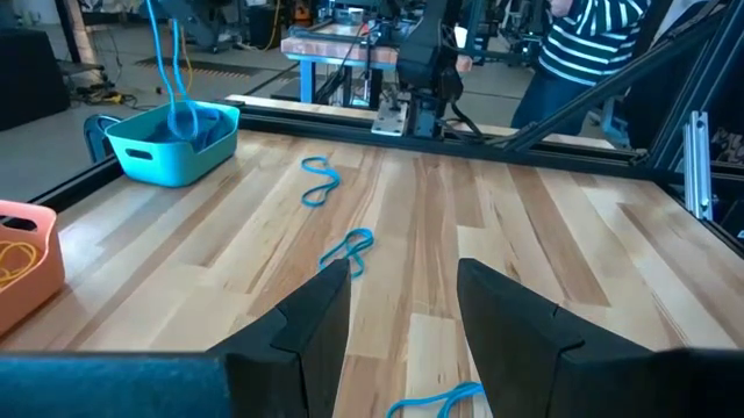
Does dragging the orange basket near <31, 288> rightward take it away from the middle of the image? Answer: No
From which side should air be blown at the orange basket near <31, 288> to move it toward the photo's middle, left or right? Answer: Left
